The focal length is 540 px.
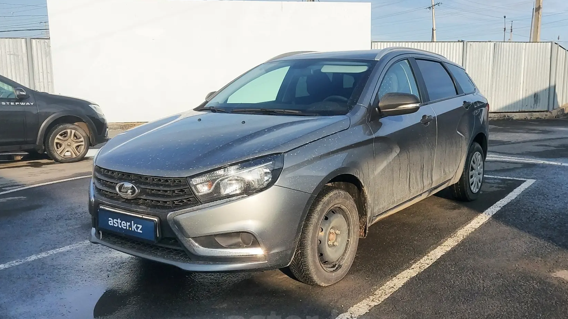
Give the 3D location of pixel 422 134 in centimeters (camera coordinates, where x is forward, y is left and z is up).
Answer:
(485, -127, 23)

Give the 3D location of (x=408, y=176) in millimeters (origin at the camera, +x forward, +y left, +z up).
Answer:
(4702, -1104, -151)

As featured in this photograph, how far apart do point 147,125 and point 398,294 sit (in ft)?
8.19

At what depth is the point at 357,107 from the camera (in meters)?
4.21

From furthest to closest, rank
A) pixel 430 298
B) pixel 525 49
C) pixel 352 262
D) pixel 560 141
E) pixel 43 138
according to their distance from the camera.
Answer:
pixel 525 49 → pixel 560 141 → pixel 43 138 → pixel 352 262 → pixel 430 298

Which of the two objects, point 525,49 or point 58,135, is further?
point 525,49

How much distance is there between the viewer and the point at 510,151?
10.8 metres

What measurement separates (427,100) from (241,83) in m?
1.83

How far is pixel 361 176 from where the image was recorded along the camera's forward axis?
4048mm

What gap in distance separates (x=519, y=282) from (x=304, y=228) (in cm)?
172

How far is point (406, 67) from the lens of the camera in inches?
199

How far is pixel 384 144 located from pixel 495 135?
10954 mm

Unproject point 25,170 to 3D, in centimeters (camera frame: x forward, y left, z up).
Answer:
(911, 434, -18)

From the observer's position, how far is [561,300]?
12.0 ft

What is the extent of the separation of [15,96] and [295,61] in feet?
19.6

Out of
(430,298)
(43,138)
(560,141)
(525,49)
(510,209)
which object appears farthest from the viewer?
(525,49)

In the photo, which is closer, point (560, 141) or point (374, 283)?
point (374, 283)

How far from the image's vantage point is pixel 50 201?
6.69 m

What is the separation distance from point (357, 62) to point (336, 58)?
29 cm

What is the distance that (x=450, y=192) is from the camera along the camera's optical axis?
21.1ft

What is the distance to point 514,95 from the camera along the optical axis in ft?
63.9

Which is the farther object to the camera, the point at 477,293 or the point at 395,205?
the point at 395,205

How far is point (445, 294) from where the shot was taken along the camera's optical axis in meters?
3.77
